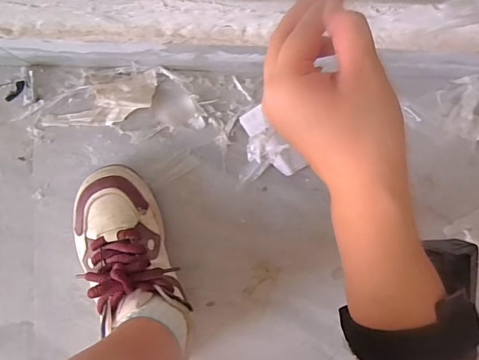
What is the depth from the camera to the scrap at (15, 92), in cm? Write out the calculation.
Edge pixels: (23, 80), (8, 101)
True span across the line of sight ≈ 3.2 cm
Span in the image = sqrt((23 - 8)^2 + (101 - 80)^2) = 26 px
Focal length ≈ 410 px
Depth = focal length * true span / span in the image = 410 * 3.2 / 26 = 50.5 cm
